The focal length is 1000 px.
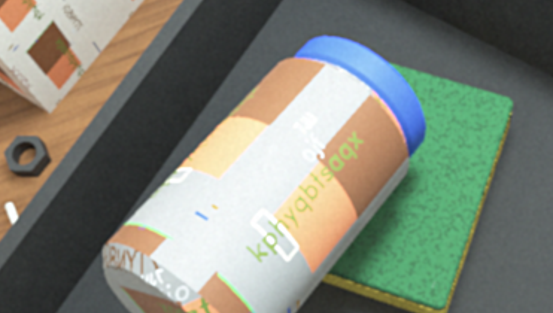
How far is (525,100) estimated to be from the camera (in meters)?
0.50

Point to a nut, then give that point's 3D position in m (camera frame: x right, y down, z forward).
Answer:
(20, 149), at (-0.132, -0.003, 0.533)

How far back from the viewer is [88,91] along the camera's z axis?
1.790 ft

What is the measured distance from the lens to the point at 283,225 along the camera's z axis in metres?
0.38

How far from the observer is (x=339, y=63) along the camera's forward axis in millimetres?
420

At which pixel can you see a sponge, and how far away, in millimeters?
(430, 201), 463 millimeters

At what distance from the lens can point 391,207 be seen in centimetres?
46.4

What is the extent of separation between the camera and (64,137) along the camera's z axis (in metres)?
0.54

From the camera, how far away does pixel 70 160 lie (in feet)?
1.47
